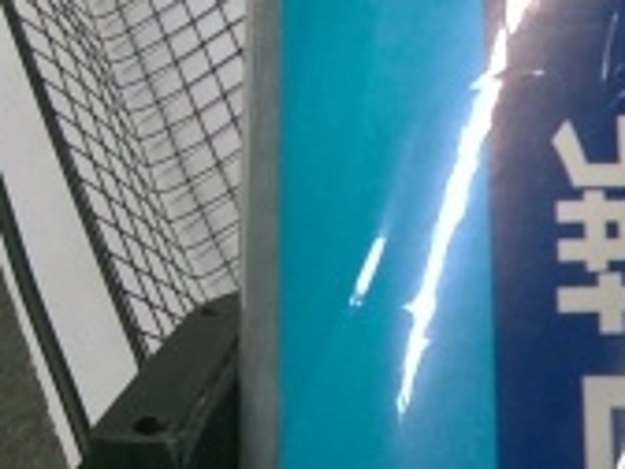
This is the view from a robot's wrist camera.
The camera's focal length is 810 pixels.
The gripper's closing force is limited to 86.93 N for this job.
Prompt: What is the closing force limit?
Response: The closing force limit is 86.93 N.

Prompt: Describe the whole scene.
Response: A glossy teal and navy package with pale printed characters fills the right side, with bright glare streaking across it. On the left are a dark wire mesh, a white band and a dark block with holes near the bottom.

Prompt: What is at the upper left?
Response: A dark wire mesh

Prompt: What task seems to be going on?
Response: The camera seems to be held close to a shiny packaged item, perhaps to pick it up or place it, but the exact task isn't clear.

Prompt: I want to know how far the point at pixel (559, 314) is from the camera. Report lengths in m. Tell me briefly.
Response: Depth: 0.056 m.

Prompt: Depth check: which is nearer the camera, pixel (295, 217) or pixel (24, 128)? Tell me briefly.
Response: Pixel (295, 217), it seems.

